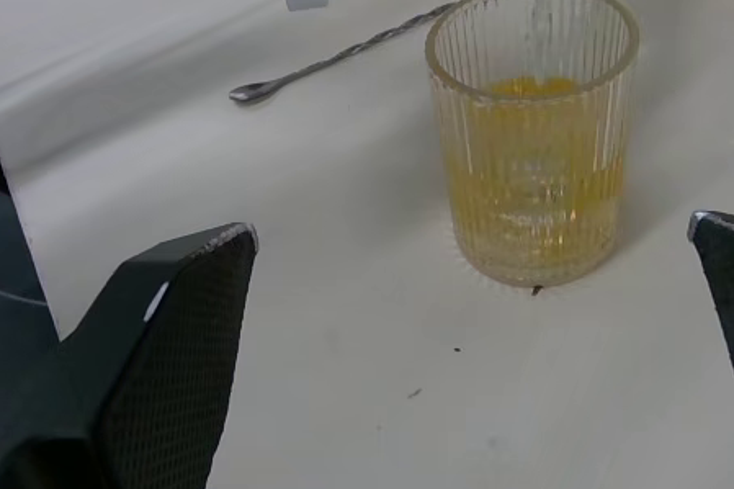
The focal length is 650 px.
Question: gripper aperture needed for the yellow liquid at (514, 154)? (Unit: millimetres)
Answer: 62 millimetres

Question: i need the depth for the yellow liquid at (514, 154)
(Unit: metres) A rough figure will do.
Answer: 0.21 metres

